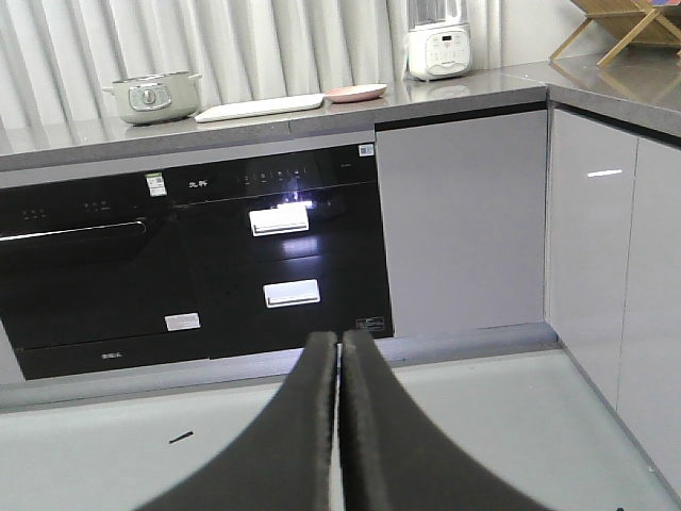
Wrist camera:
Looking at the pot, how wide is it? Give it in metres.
0.14
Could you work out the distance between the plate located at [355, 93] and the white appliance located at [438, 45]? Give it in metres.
0.40
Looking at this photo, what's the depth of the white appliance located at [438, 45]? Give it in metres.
1.73
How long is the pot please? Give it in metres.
0.24
